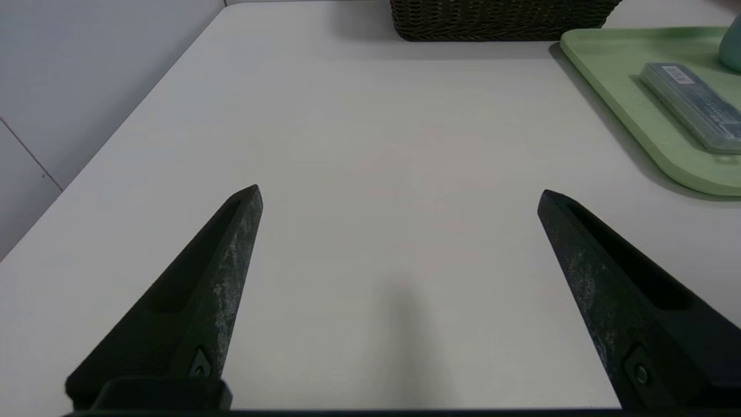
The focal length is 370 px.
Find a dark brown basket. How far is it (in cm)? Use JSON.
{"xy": [428, 19], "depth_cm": 41.2}
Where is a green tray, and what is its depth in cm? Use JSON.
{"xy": [608, 52], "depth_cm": 40.0}
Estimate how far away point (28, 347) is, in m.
0.183
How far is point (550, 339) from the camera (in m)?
0.180
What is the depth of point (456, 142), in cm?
29.6
